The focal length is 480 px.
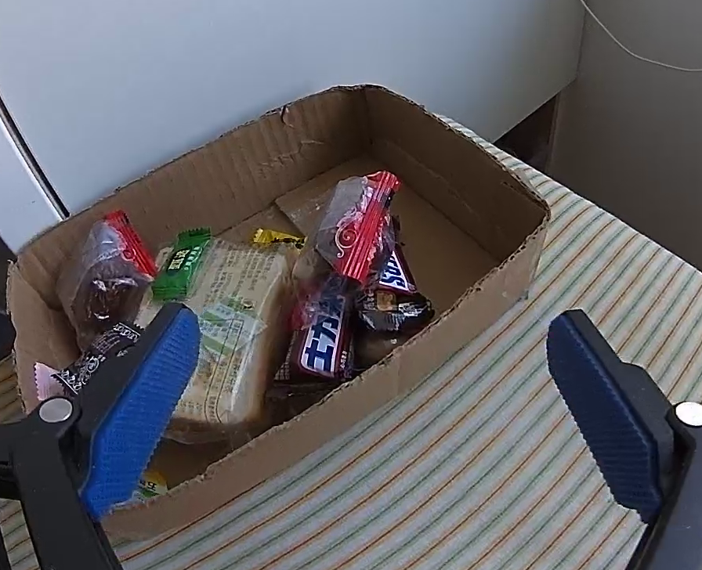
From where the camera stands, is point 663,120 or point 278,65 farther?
point 663,120

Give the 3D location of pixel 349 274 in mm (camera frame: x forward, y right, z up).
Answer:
(178, 0, 4)

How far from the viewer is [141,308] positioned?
23.5 cm

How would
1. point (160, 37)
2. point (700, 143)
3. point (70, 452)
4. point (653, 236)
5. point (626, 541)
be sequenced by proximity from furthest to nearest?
point (653, 236) → point (700, 143) → point (160, 37) → point (626, 541) → point (70, 452)

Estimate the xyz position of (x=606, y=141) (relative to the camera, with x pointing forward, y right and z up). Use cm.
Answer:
(59.8, 36.6, 19.1)

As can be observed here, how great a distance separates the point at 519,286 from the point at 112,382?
0.674 feet

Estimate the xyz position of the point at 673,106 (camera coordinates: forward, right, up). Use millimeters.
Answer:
(472, 403, 202)

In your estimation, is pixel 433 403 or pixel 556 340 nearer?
pixel 556 340

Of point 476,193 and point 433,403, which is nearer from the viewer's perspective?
point 433,403

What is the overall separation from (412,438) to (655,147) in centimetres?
54.4

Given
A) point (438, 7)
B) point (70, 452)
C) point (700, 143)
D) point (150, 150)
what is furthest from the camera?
point (700, 143)

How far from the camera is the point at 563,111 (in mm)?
632

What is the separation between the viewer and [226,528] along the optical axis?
7.98 inches

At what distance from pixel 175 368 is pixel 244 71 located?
9.12 inches

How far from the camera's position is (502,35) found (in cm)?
42.1

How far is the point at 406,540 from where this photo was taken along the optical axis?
193mm

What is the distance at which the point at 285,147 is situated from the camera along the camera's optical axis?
0.302 meters

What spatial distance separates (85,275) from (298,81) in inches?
7.46

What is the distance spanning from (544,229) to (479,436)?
102 millimetres

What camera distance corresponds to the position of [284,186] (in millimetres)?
317

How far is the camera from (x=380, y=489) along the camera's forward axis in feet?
0.683

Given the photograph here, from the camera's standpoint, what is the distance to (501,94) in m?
0.484

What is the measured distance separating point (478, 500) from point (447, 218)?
0.169 metres
